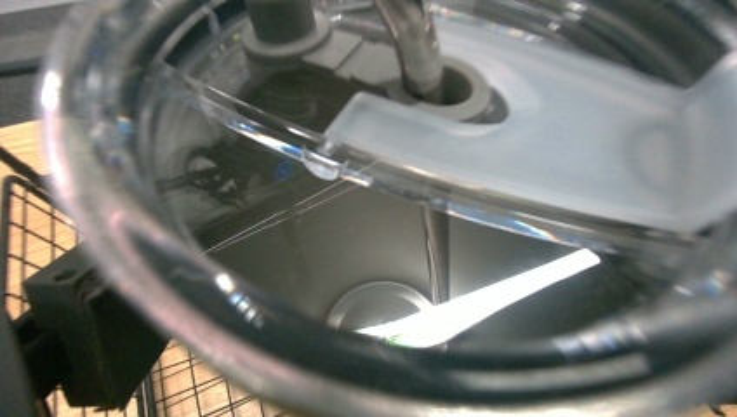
the spot at x=7, y=141 camera range: 245 millimetres
camera range to the spot at x=51, y=28: 1258 millimetres
farther item, the spot at x=212, y=397 vs the spot at x=28, y=46: the spot at x=28, y=46
distance the spot at x=28, y=46 to the spot at x=212, y=397: 1592 millimetres
